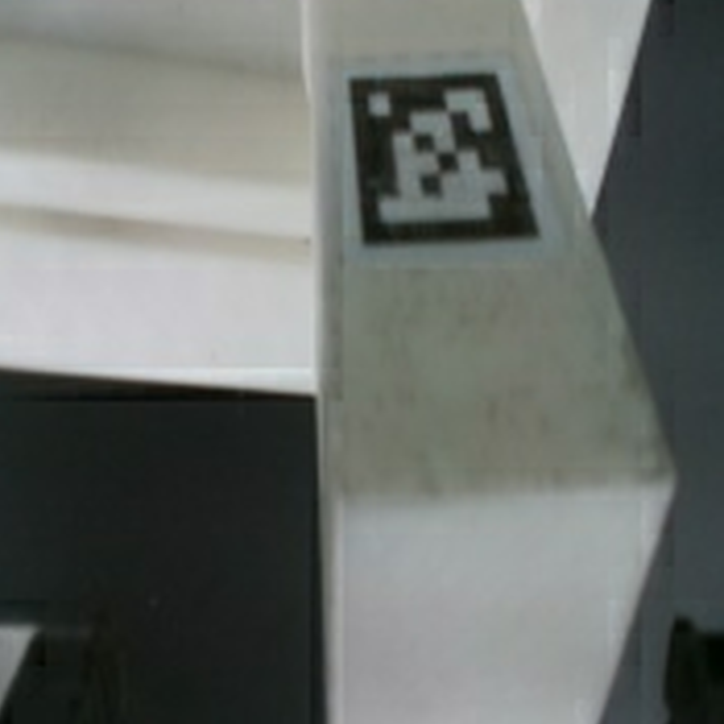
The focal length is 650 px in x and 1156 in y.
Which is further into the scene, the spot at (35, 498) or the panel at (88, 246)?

The spot at (35, 498)

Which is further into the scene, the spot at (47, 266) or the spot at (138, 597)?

The spot at (138, 597)

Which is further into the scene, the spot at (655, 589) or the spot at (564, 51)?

The spot at (655, 589)

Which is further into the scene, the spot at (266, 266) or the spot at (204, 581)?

The spot at (204, 581)

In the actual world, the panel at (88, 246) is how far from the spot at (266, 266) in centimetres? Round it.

4cm

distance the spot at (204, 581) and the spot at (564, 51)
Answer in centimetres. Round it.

16cm

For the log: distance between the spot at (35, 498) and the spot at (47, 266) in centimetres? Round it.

9cm

